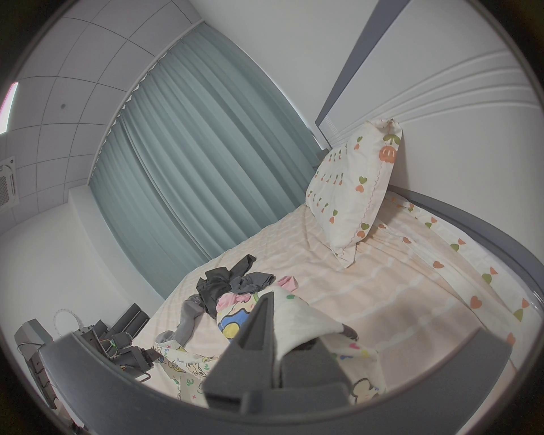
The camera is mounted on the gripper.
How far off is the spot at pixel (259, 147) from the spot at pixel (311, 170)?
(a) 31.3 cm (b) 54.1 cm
b
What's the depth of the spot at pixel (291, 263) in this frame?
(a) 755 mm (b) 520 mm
b
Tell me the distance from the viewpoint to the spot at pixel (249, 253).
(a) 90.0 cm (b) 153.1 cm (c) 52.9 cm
a
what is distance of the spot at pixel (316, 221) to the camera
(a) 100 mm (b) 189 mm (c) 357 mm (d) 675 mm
d
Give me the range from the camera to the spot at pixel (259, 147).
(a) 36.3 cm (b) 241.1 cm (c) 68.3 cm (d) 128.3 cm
d
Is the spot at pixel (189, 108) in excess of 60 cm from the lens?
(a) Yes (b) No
a
